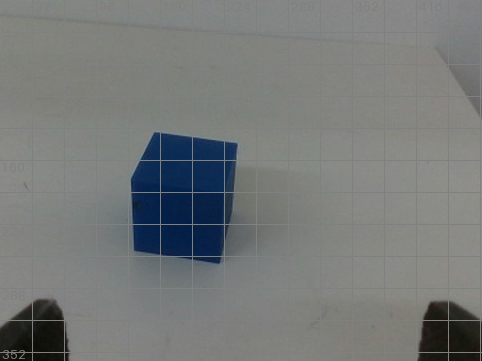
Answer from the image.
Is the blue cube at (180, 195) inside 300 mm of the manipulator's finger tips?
Yes.

